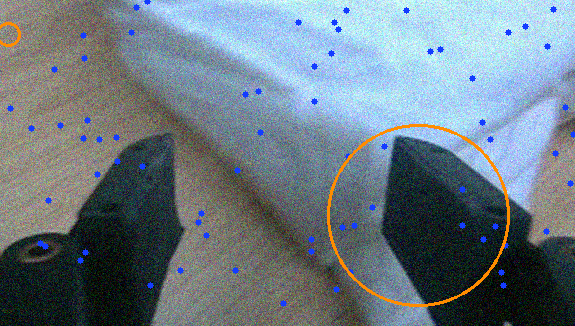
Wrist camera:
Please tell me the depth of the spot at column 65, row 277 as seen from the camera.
Approx. 0.061m
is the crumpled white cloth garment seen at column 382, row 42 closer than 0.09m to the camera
Nope
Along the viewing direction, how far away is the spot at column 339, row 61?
Approx. 0.164m
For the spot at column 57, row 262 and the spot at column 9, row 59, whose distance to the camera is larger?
The spot at column 9, row 59
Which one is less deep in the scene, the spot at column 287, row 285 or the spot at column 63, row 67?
The spot at column 287, row 285
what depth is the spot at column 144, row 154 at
Approx. 0.093m
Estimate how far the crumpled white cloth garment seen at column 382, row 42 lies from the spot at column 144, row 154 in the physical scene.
Approx. 0.108m
